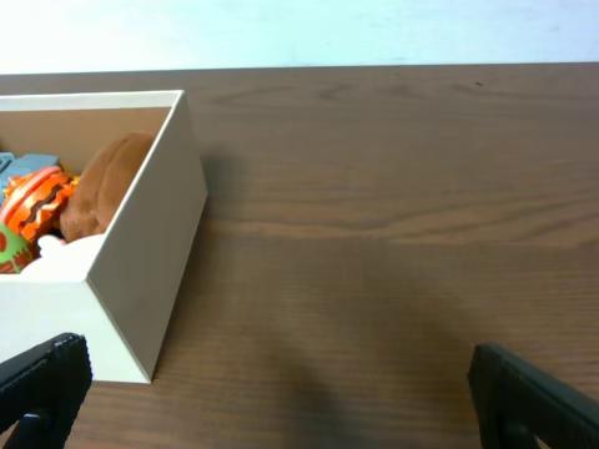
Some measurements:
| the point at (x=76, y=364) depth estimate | 9.1 centimeters |
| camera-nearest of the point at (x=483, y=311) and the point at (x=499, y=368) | the point at (x=499, y=368) |
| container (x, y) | (x=136, y=267) |
